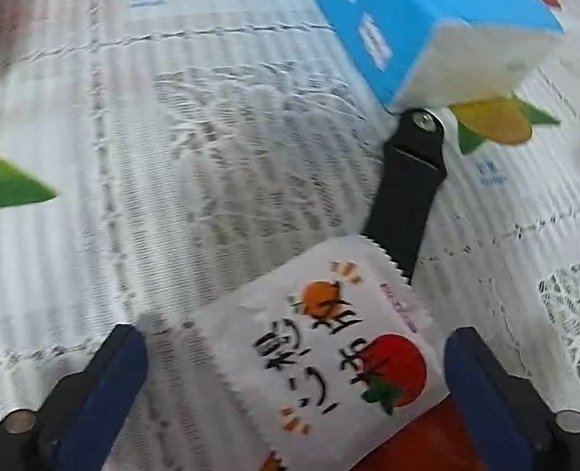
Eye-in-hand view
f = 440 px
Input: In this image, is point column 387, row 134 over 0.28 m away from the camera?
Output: no
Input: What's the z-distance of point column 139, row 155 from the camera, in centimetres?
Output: 14.2 cm
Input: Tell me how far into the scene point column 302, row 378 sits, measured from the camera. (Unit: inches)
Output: 4.9 in
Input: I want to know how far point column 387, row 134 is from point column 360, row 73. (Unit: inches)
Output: 1.3 in
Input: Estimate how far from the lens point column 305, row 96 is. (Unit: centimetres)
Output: 16.9 cm
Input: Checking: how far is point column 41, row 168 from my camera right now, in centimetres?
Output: 13.2 cm
